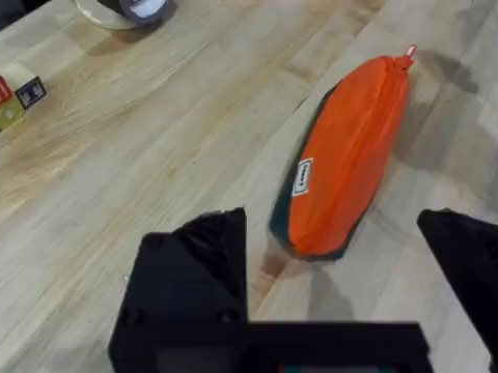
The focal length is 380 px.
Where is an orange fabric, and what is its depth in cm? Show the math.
Position in the image: (353, 133)
Edges: (309, 140), (385, 165)
Size in the image = √((385 - 309)² + (165 - 140)²) = 80 px
True size ≈ 7.6 cm
Distance = focal length × true size / size in the image = 380 × 7.6 / 80 = 36.1 cm
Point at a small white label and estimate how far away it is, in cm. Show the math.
Position in the image: (300, 185)
Edges: (299, 194), (305, 160)
Size in the image = √((305 - 299)² + (194 - 160)²) = 35 px
True size ≈ 3.5 cm
Distance = focal length × true size / size in the image = 380 × 3.5 / 35 = 38.0 cm
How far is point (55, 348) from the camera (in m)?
0.30
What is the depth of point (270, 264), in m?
0.36
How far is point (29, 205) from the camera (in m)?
0.35
